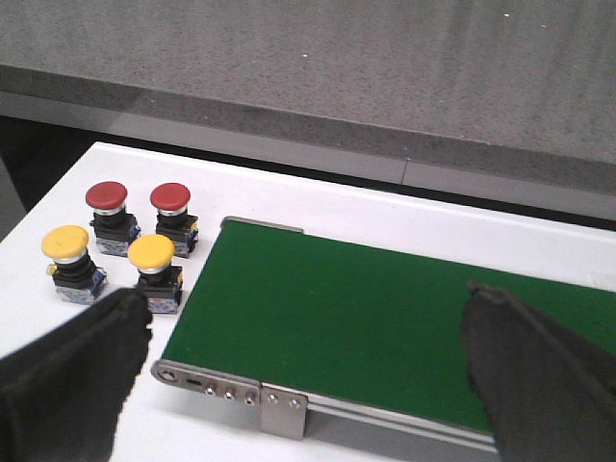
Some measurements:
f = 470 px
Query: Quick one: depth of the red button seen at (108, 194), in m? Round it. Just the number.
Result: 0.45
Query: Quick check: width of the red button seen at (108, 194), in m? Round it. Just the number.
Result: 0.04
Query: Distance from the yellow button seen at (67, 241) to the red button seen at (108, 194), in m? Round it. Just the number.
Result: 0.06
Query: How far back from the lens is the yellow button seen at (67, 241), in m? Round it. Just the number.
Result: 0.41
